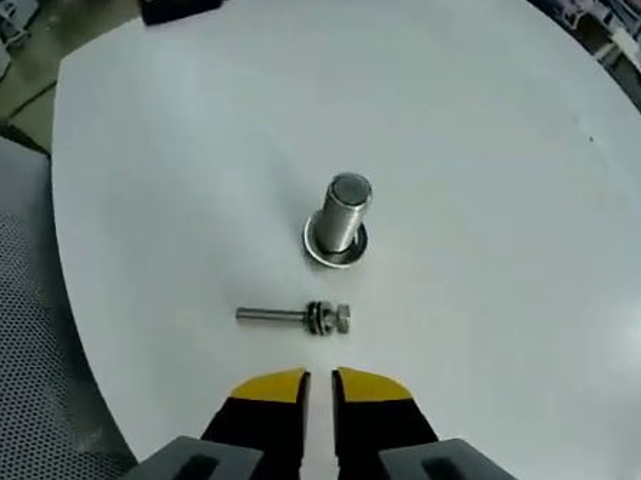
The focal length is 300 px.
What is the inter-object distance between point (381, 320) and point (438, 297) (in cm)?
4.1

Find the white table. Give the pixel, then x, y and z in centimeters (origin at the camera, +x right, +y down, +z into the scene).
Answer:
(512, 179), at (17.2, -5.3, 22.7)

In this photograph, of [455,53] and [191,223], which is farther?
[455,53]

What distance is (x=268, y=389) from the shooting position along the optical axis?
0.289ft

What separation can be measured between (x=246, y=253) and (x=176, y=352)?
7.3 centimetres

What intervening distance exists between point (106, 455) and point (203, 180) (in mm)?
205

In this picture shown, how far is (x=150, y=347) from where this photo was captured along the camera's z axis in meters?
0.150

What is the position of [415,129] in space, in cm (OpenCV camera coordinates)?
(8.0, -9.2, 23.2)

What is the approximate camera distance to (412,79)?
0.259m

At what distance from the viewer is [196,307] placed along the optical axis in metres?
0.163

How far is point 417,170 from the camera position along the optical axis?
21.5cm

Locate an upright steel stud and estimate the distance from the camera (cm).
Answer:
(339, 212), 12.8 cm

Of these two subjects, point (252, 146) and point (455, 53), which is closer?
point (252, 146)

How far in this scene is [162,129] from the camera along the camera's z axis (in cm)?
20.9

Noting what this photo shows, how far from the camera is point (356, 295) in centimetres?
17.6

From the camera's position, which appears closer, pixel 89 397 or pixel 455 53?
pixel 89 397

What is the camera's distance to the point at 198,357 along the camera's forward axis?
0.152 meters

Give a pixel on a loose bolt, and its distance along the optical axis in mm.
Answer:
[295,317], 164 mm

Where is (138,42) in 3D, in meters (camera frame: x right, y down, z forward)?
(-0.219, -0.243, 0.260)

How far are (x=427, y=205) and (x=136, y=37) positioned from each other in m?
0.385
